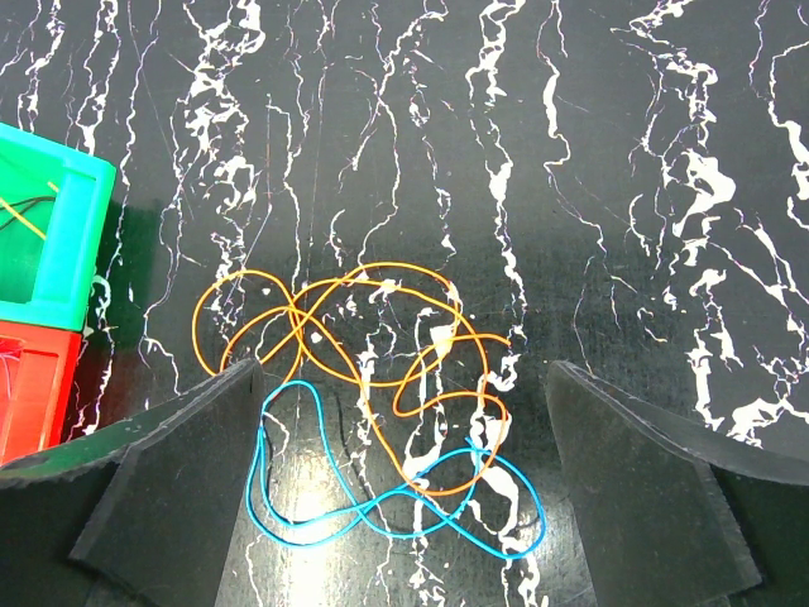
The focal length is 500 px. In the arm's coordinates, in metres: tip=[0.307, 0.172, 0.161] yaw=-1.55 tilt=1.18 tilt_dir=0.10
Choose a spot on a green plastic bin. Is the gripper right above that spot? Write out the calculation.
Green plastic bin: pixel (46, 275)
Where the gripper would land: (456, 417)
Error right in the picture ≈ -0.248 m
Error up in the picture ≈ 0.086 m
Picture right, in the arm's axes = (cos(yaw), sin(yaw)) = (cos(-1.55), sin(-1.55)) = (0.021, -1.000)
Picture up, in the arm's axes = (-sin(yaw), cos(yaw)) = (1.000, 0.021)
Move = error right × picture right + error up × picture up = -0.248 × (0.021, -1.000) + 0.086 × (1.000, 0.021) = (0.081, 0.250) m
Target = tip + move = (0.307, 0.172) + (0.081, 0.250) = (0.388, 0.422) m
Length of the move = √(0.081² + 0.250²) = 0.263 m
Lined up (within 0.02 m)? 0.263 ≥ 0.02, so no
